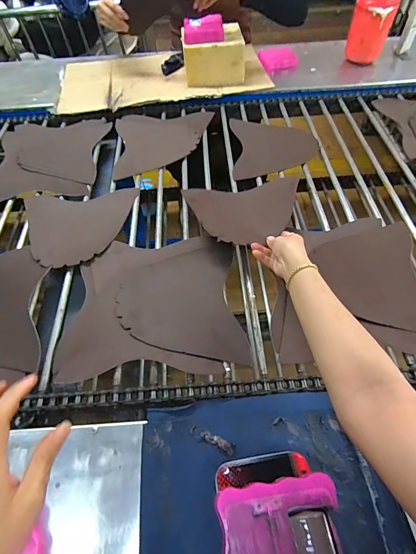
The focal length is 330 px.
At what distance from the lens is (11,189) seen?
2.568 ft

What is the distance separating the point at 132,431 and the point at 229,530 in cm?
20.5

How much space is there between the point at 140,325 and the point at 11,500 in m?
0.34

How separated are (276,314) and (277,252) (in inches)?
4.23

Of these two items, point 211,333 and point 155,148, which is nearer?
point 211,333

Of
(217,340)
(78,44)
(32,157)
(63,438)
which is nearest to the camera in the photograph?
(63,438)

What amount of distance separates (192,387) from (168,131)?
69.3 cm

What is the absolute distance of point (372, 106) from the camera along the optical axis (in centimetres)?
93.5

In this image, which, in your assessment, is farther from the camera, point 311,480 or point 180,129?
point 180,129

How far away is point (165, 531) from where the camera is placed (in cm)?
38.7

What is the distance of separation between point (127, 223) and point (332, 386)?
50.8cm

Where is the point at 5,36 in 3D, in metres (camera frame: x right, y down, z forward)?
(-0.817, -0.969, 1.338)

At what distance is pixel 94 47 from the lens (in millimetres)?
1412

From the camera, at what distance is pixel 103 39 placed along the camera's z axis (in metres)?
1.39

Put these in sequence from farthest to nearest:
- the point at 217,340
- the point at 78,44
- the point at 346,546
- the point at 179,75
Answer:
the point at 78,44
the point at 179,75
the point at 217,340
the point at 346,546

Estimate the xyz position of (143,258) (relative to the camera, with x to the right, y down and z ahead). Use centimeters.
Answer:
(-12.7, -3.5, 64.5)

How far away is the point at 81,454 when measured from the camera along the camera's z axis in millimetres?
440

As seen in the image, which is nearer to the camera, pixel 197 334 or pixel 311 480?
pixel 311 480

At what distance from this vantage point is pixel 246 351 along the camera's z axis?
20.79 inches

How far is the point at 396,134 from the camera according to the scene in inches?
33.24

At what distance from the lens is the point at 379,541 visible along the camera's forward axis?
37.3cm

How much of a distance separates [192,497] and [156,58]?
1.20m

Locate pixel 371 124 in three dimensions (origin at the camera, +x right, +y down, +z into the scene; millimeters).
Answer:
(441, -412, 904)
